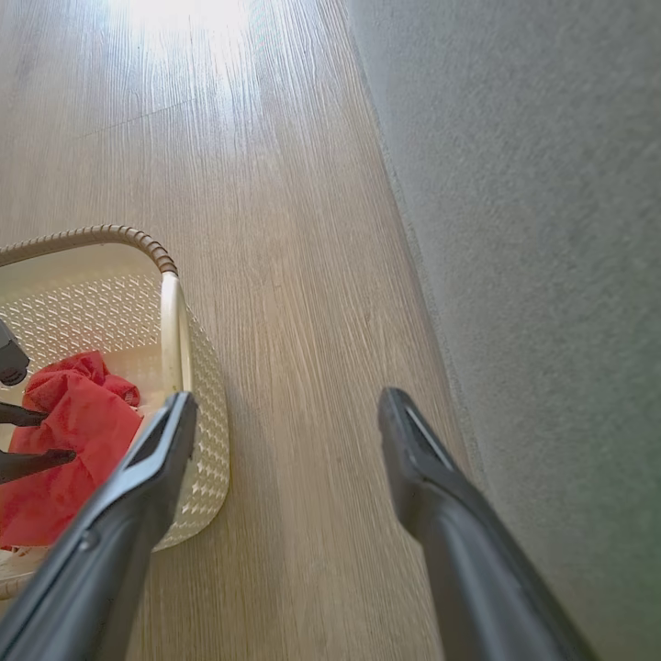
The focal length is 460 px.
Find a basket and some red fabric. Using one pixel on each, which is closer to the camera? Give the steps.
Basket: pixel (81, 287), depth: about 33.4 cm
Red fabric: pixel (84, 396), depth: about 37.6 cm
Comparison: 33.4 < 37.6
Closer: basket
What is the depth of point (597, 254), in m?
0.102
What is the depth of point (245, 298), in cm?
45.1
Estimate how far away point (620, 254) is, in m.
0.095
